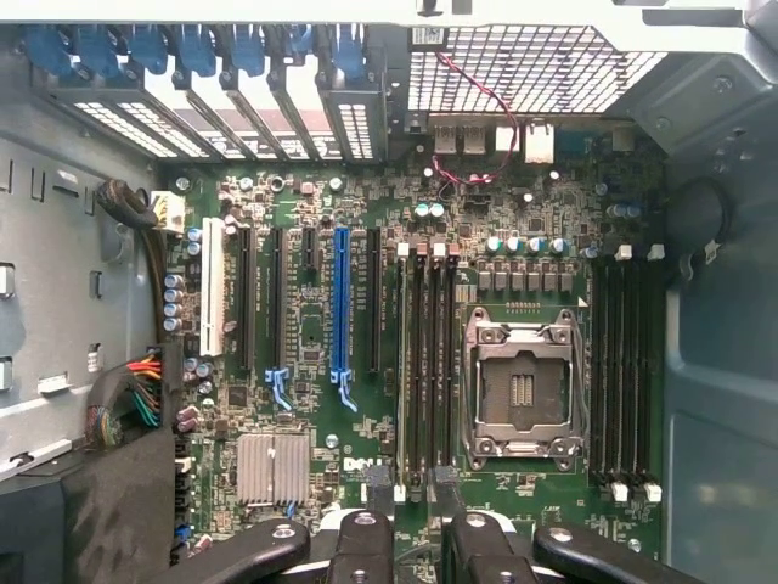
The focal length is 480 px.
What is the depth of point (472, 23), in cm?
16.0
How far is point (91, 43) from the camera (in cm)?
19.0
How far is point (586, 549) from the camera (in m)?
0.095
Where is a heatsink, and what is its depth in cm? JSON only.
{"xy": [274, 467], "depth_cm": 30.3}
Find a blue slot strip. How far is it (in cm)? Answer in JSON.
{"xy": [342, 305], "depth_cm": 30.4}
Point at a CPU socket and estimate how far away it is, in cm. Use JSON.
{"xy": [523, 378], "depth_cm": 30.6}
